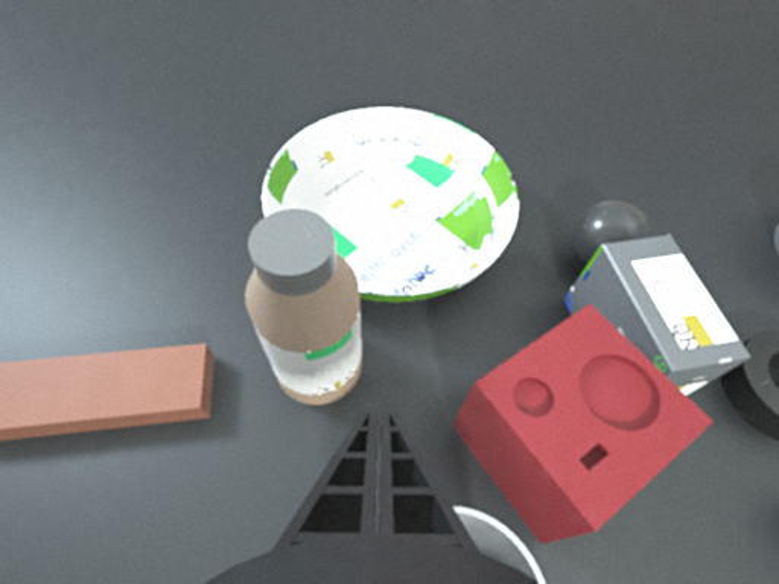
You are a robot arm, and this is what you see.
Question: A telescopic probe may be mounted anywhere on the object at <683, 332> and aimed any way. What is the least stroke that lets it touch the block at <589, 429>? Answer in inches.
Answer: ~0.3 in.

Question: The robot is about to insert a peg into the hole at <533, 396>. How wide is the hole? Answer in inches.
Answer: ~0.6 in.

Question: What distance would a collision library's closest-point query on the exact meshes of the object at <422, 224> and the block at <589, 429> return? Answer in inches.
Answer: ~2.0 in.

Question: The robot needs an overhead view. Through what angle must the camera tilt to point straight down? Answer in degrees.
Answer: ~32°.

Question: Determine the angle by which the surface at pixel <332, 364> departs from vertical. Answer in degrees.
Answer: ~0°.

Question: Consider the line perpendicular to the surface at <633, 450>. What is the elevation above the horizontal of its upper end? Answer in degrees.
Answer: ~90°.

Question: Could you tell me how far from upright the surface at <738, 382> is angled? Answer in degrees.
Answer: ~0°.

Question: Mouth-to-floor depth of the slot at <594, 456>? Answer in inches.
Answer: ~0.2 in.

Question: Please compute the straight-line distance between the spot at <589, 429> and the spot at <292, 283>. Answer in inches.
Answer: ~4.9 in.

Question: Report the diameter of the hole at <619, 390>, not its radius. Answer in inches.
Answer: ~1.3 in.

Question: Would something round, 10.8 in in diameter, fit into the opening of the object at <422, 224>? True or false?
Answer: False.

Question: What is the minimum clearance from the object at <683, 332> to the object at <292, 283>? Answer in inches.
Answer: ~5.0 in.

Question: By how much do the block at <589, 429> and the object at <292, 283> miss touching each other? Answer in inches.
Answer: ~2.2 in.

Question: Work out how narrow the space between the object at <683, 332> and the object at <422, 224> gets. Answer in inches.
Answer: ~1.7 in.

